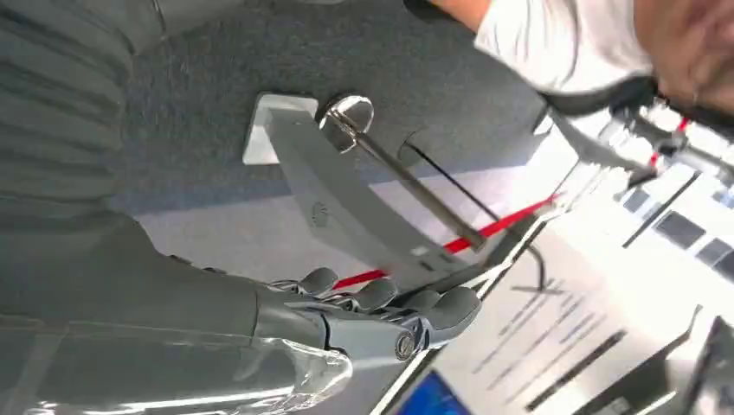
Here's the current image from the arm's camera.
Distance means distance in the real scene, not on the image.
<question>how far is it pixel column 500, row 285 to pixel column 449, row 269</question>
<answer>16.9 feet.</answer>
<question>Camera distance of pixel column 500, row 285?</question>
<answer>19.1 feet.</answer>
<question>I need to know: is pixel column 449, row 269 over 7 feet from the camera?</question>
<answer>No.</answer>
